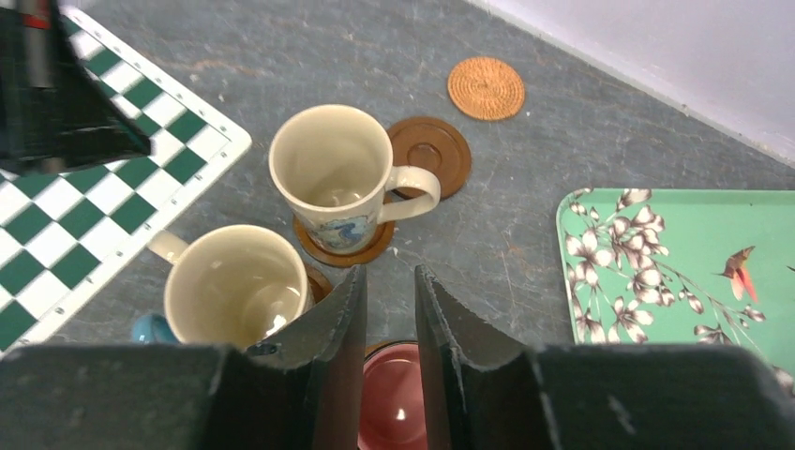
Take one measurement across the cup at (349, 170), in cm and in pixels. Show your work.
Real size ≈ 9.0 cm
Edge pixels: (292, 209), (390, 143)
Size in the image = √((390 − 292)² + (209 − 143)²) = 118 px
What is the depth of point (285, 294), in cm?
39.9
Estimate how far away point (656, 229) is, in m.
0.461
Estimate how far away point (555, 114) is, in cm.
51.3
